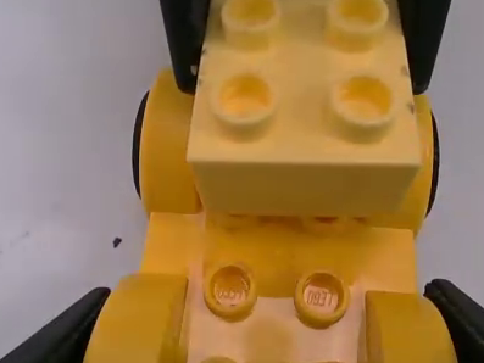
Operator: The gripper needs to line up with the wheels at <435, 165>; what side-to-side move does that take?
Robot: Right: 1.3 inches
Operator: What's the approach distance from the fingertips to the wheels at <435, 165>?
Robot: 0.5 inches
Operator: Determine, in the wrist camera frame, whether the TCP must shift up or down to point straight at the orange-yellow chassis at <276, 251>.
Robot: Up
